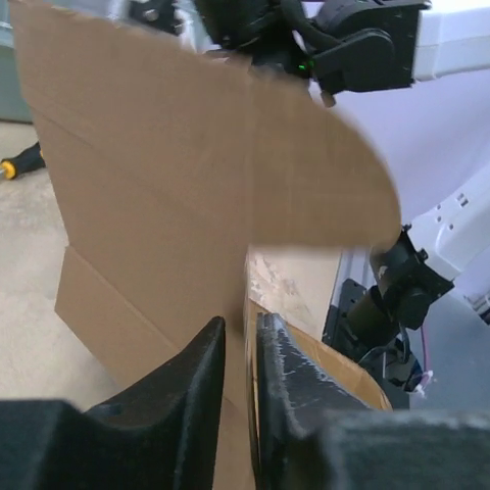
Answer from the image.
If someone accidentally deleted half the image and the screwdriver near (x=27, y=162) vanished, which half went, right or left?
left
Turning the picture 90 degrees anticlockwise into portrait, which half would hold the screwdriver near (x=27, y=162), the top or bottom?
bottom
